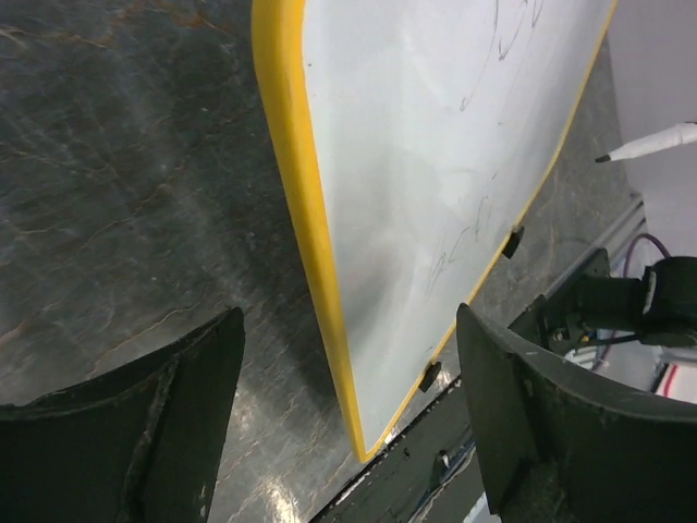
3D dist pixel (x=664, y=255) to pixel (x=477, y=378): 80.8 cm.
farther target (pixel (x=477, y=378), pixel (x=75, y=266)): Pixel (x=75, y=266).
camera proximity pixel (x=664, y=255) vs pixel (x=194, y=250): Pixel (x=194, y=250).
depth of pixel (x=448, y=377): 36.3 cm.
